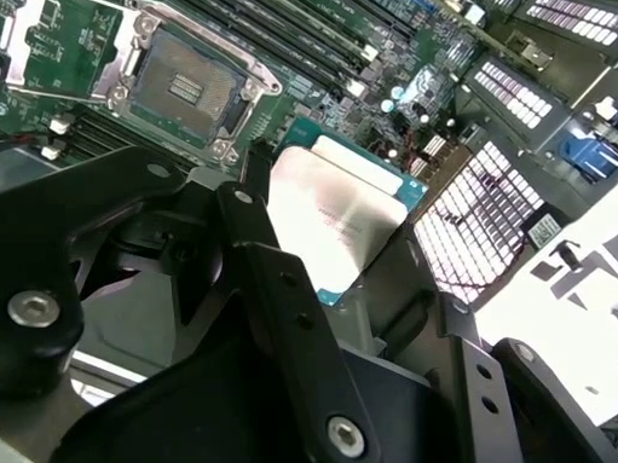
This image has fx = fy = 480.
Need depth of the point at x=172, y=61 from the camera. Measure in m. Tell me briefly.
0.28 m from the camera.

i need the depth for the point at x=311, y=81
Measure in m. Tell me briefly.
Looks like 0.29 m.

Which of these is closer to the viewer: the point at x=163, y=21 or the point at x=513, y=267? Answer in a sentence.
The point at x=513, y=267 sits closer.

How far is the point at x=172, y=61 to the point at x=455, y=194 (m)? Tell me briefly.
Roughly 0.18 m.

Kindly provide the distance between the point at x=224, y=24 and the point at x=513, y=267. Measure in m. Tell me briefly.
Approximately 0.20 m.

